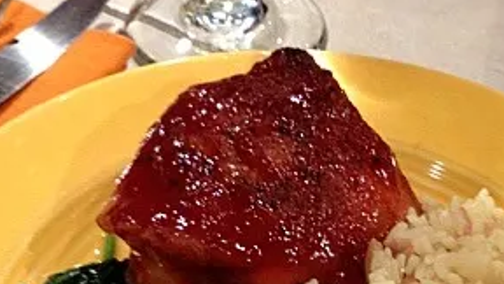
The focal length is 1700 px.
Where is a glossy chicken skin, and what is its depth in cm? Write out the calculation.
Position in the image: (258, 190)
Endpoints: (104, 228), (391, 151)
Apparent span = sqrt((391 - 104)**2 + (228 - 151)**2) = 297 px
Real span ~ 8.7 cm
Depth = focal length * real span / apparent span = 1700 * 8.7 / 297 = 49.8 cm
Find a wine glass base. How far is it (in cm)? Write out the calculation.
Position in the image: (189, 39)
Endpoints: (126, 25), (322, 16)
Apparent span = sqrt((322 - 126)**2 + (25 - 16)**2) = 196 px
Real span ~ 7.4 cm
Depth = focal length * real span / apparent span = 1700 * 7.4 / 196 = 64.2 cm
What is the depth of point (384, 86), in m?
0.555
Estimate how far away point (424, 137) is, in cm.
54.3
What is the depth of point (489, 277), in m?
0.478
